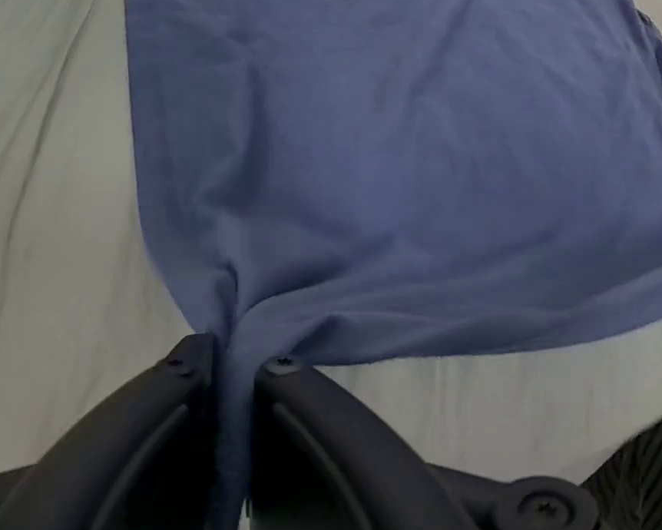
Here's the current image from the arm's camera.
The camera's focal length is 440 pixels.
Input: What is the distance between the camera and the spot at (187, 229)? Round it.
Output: 21 centimetres.
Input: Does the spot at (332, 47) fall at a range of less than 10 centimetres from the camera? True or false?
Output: False.
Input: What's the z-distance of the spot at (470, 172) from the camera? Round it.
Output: 26 centimetres.
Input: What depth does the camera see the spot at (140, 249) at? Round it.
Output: 20 centimetres.
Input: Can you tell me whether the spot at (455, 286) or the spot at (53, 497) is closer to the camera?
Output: The spot at (53, 497).
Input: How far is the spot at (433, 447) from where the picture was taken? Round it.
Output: 20 centimetres.
